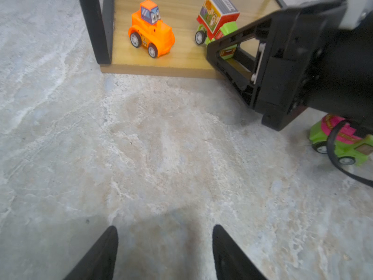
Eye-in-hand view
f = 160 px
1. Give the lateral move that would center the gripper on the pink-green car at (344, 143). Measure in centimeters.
16.0 cm to the right.
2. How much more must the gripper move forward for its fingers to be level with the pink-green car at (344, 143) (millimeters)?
61 mm.
